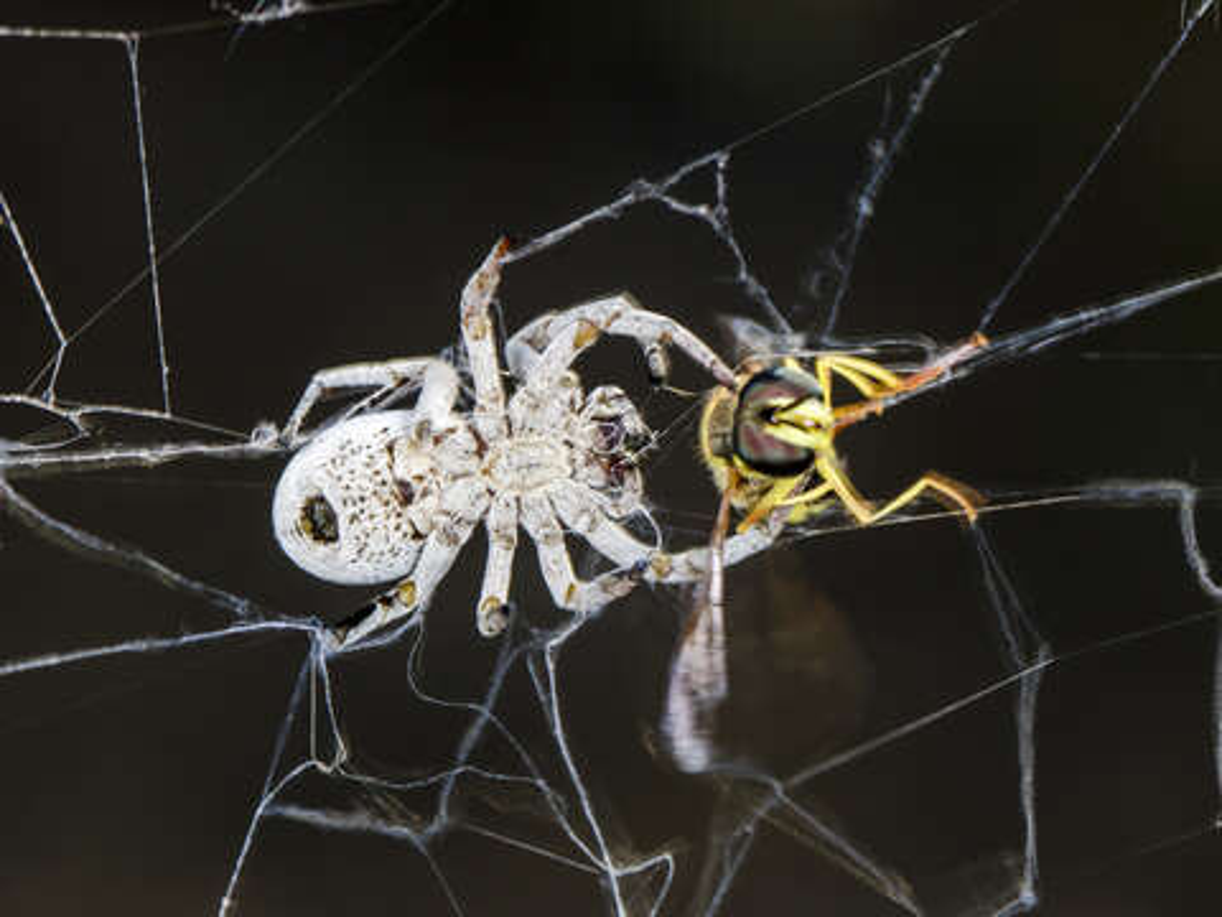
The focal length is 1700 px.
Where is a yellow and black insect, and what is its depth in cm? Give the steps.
Location: (777, 475)
Endpoints: (665, 745), (854, 357)
Apparent span = √((854 - 665)² + (745 - 357)²) = 432 px
Actual span ≈ 1.4 cm
Distance = focal length × actual span / apparent span = 1700 × 1.4 / 432 = 5.5 cm
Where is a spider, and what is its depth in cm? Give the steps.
Location: (487, 464)
Endpoints: (273, 526), (731, 383)
Apparent span = √((731 - 273)² + (526 - 383)²) = 480 px
Actual span ≈ 1.8 cm
Distance = focal length × actual span / apparent span = 1700 × 1.8 / 480 = 6.4 cm
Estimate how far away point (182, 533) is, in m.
0.059
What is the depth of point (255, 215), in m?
0.059
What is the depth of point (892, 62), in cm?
6.1
